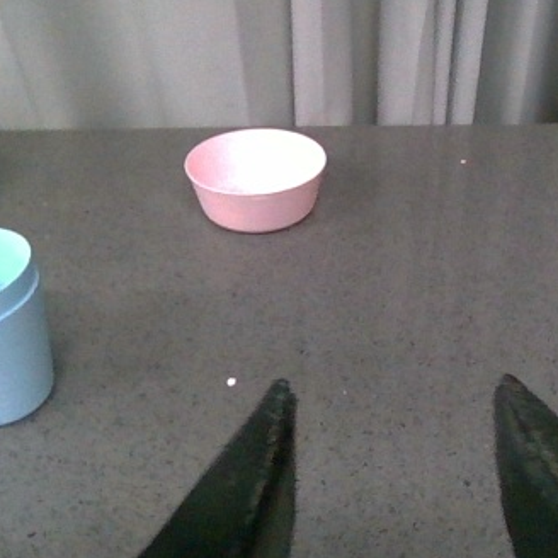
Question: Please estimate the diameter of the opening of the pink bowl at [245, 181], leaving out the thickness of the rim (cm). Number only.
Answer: 11.5

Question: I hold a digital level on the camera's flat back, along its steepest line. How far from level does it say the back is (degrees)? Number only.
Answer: 54

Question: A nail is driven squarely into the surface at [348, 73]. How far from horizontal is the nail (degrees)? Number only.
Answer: 2

